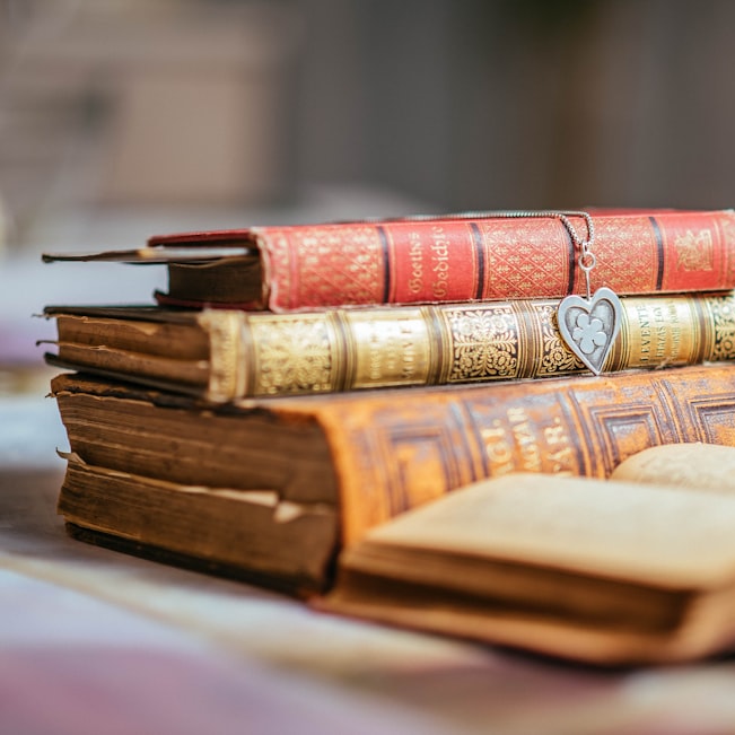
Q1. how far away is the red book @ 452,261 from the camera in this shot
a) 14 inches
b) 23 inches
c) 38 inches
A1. b) 23 inches

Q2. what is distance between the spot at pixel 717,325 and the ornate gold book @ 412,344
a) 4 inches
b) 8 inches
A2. a) 4 inches

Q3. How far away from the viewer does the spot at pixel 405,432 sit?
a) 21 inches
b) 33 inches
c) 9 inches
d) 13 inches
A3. a) 21 inches

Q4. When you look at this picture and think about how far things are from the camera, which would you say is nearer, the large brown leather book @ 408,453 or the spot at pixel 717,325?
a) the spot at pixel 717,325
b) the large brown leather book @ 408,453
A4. b) the large brown leather book @ 408,453

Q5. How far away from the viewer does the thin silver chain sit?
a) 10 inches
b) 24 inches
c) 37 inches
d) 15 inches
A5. b) 24 inches

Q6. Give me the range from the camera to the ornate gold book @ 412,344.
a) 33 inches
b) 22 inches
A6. b) 22 inches

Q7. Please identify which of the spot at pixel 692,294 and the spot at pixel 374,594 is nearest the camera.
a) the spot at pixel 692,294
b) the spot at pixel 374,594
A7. b) the spot at pixel 374,594

